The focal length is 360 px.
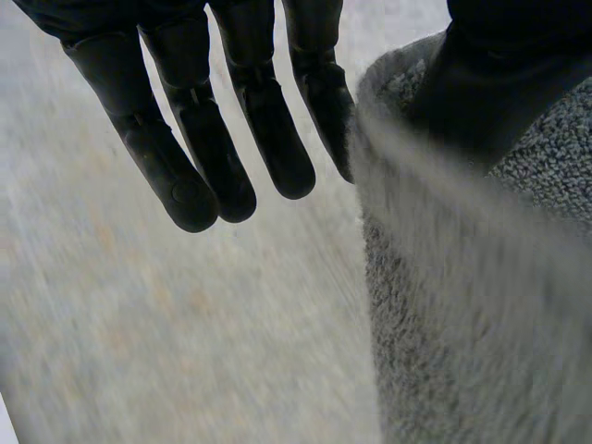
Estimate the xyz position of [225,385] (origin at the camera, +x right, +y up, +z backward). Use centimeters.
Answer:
(-12.2, -27.3, -61.4)

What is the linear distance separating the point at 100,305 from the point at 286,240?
1.132 feet

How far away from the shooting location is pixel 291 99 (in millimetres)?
798

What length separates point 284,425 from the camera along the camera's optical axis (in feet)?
2.010

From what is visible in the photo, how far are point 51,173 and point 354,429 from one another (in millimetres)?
716

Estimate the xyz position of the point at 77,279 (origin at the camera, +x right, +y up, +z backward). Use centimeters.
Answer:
(-37.8, -9.4, -62.0)

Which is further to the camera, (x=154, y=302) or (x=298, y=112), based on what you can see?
(x=298, y=112)

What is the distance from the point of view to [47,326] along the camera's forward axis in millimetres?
592

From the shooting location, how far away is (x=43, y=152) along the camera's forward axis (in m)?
0.672

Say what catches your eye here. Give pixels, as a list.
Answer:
- towel (462, 324)

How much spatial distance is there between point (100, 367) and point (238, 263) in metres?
0.282

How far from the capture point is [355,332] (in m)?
0.679

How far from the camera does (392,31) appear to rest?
2.982 feet

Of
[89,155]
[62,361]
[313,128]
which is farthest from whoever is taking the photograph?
[313,128]

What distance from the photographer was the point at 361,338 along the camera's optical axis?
67.8 cm

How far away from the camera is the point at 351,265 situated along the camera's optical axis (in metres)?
0.715

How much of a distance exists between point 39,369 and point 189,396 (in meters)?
0.240

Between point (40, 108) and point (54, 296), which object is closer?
point (54, 296)
